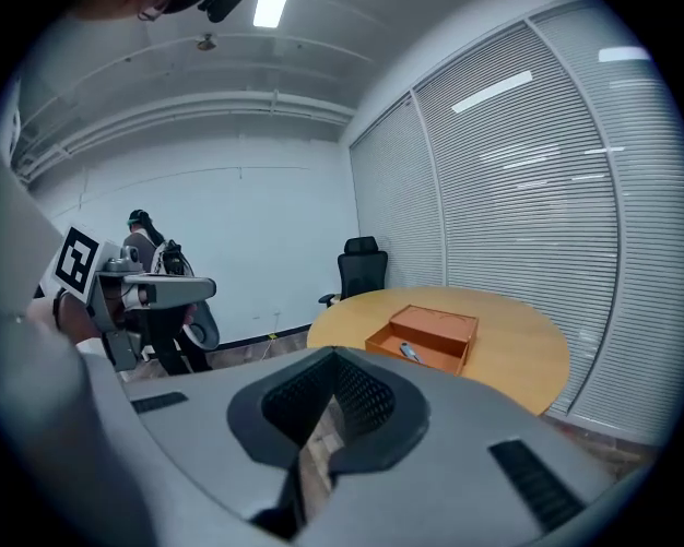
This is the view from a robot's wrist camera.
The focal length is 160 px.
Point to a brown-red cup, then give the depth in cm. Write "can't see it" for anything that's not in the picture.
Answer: can't see it
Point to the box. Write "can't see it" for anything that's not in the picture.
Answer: column 424, row 334
